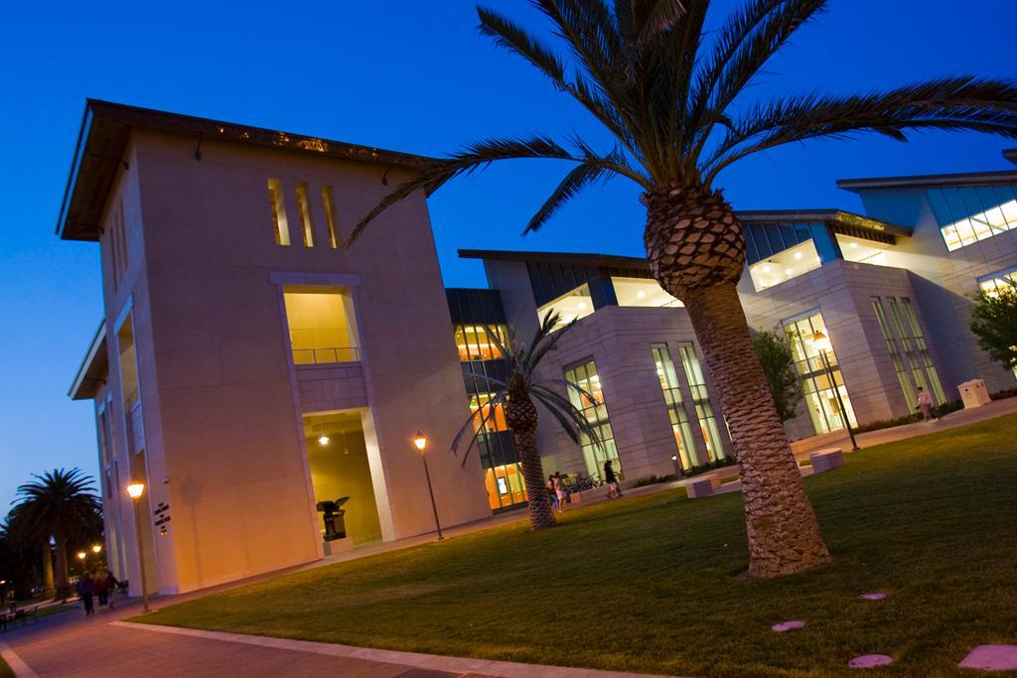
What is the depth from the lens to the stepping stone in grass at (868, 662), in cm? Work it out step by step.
Edges: (847, 663), (893, 659)
Physical size across the view ≈ 28.6 cm
Apparent size = sqrt((893 - 847)^2 + (663 - 659)^2) = 46 px
Focal length ≈ 670 px
Distance = focal length * physical size / apparent size = 670 * 28.6 / 46 = 416.6 cm
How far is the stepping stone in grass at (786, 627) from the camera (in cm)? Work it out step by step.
Edges: (771, 629), (805, 622)
Physical size across the view ≈ 27.4 cm
Apparent size = sqrt((805 - 771)^2 + (629 - 622)^2) = 35 px
Distance = focal length * physical size / apparent size = 670 * 27.4 / 35 = 524.5 cm
